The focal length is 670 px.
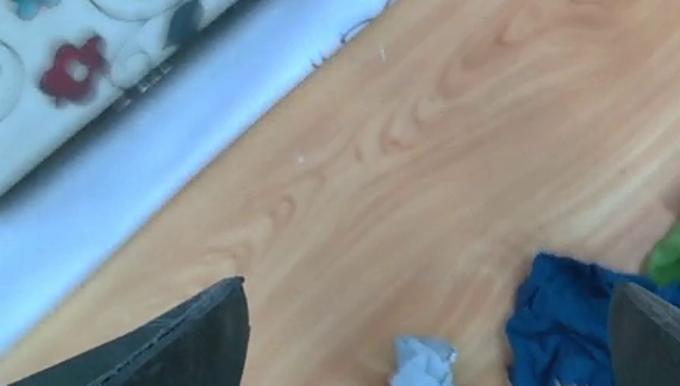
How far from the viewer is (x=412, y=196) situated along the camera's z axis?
310 millimetres

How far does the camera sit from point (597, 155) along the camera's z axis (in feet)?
0.967

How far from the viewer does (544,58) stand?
30.9cm

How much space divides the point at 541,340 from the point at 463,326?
3.5 cm

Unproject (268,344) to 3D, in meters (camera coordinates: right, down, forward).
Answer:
(-0.031, 0.069, 0.310)

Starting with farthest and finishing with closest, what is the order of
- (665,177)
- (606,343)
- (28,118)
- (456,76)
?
1. (28,118)
2. (456,76)
3. (665,177)
4. (606,343)

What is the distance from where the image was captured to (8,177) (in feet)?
1.085

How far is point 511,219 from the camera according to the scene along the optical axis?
298mm

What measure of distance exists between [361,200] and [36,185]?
0.160 metres

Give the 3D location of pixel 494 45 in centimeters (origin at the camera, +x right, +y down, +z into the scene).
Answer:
(7.4, -7.0, 31.6)

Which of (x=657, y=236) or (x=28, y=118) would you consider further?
(x=28, y=118)

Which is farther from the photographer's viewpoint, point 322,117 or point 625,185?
point 322,117

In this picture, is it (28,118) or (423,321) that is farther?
(28,118)

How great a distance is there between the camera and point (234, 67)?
13.27 inches

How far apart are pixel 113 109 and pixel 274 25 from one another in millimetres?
88

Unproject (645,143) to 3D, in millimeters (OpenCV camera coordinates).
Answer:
(139, -23, 291)

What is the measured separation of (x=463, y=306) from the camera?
29.4cm

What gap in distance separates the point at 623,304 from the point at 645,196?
0.176 meters

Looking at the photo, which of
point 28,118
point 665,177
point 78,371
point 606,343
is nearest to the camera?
point 78,371

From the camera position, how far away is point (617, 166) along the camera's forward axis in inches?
11.48

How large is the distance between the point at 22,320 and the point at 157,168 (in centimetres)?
9.5

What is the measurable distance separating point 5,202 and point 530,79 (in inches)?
10.22

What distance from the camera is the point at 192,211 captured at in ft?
1.086
